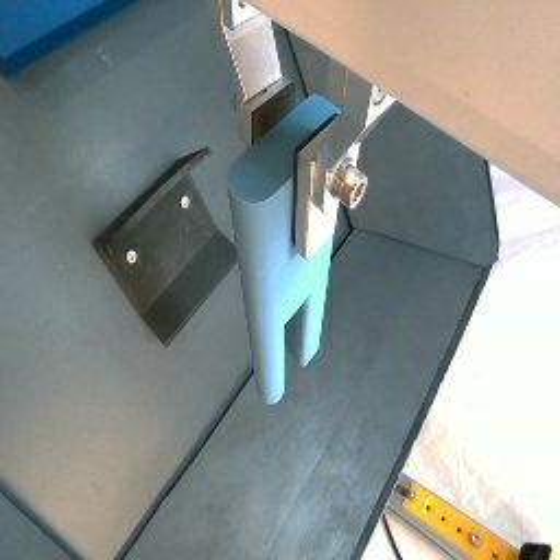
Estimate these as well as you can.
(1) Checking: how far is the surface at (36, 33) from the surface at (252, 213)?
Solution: 26.4 cm
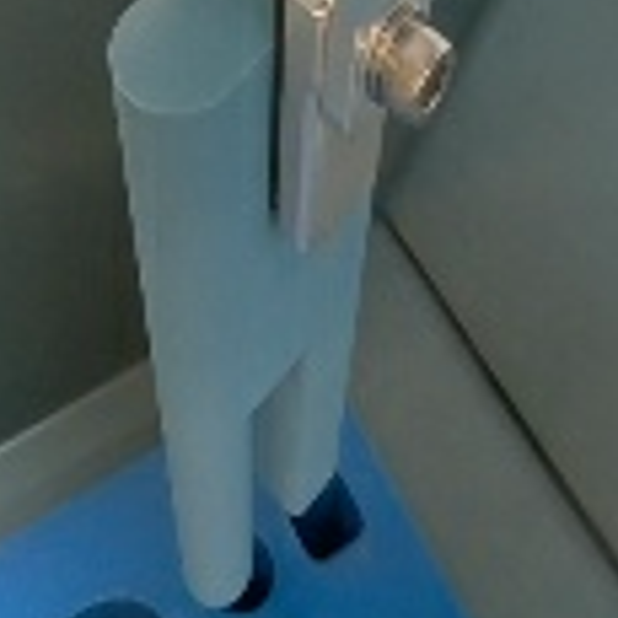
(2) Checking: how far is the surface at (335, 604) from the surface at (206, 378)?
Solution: 12.9 cm
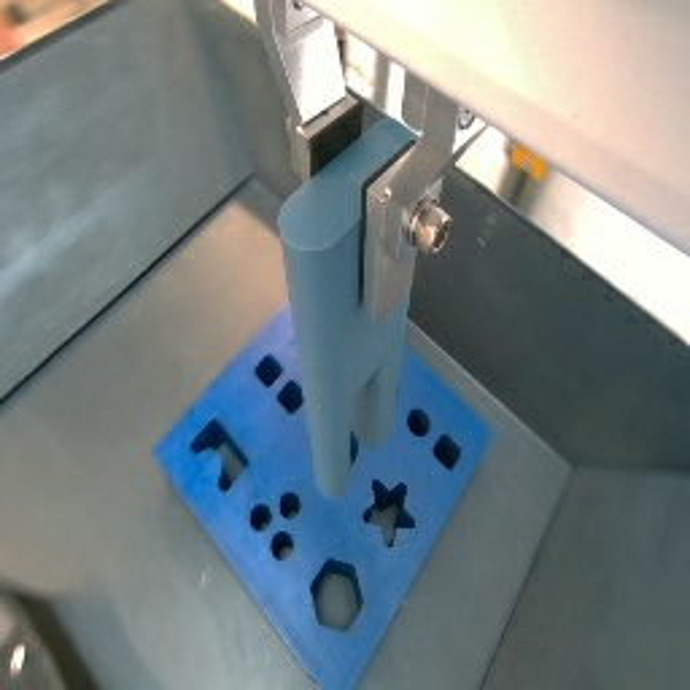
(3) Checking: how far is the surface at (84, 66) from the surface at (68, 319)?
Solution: 22.0 cm
